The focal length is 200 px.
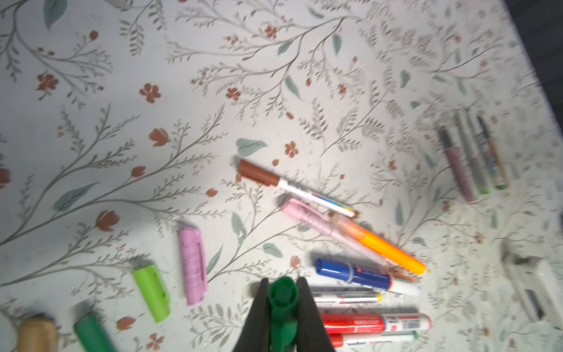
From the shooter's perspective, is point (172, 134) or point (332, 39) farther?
point (332, 39)

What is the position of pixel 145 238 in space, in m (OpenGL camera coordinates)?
(-0.113, -0.049, -0.163)

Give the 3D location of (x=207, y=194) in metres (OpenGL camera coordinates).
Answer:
(-0.069, -0.016, -0.183)

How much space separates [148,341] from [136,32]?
9.84 inches

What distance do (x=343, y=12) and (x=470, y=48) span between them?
0.276 m

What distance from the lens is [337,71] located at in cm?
25.4

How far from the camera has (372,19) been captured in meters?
0.290

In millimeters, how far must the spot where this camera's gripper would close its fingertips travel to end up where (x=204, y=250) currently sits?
106

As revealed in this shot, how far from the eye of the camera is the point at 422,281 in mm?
248

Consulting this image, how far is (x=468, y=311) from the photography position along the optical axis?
0.874ft

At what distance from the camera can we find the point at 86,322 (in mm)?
137

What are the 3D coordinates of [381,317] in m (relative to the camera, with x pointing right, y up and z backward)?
(0.105, -0.140, -0.209)

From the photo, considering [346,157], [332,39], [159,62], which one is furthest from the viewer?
[332,39]

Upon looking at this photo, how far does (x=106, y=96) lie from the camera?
16.9 centimetres

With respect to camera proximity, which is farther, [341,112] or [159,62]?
[341,112]

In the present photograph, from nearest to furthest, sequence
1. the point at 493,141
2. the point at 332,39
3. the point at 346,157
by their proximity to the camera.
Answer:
1. the point at 346,157
2. the point at 332,39
3. the point at 493,141

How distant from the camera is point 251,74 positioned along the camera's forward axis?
0.705ft

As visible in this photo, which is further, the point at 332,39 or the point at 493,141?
the point at 493,141

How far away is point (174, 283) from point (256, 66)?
0.214 m

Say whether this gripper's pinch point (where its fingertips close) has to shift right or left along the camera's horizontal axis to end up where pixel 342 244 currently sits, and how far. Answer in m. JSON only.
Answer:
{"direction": "right", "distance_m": 0.067}

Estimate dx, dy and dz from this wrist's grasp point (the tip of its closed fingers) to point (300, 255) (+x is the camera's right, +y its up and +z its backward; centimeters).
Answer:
(2.0, -2.5, -10.9)

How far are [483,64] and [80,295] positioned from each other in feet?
2.084

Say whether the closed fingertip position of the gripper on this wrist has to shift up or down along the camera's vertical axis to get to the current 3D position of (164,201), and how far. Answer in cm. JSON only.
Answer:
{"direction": "up", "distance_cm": 3.0}

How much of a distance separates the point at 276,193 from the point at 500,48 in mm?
554

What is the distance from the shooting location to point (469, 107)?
1.097 ft

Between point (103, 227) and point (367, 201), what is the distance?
0.260 metres

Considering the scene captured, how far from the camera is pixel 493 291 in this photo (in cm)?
28.7
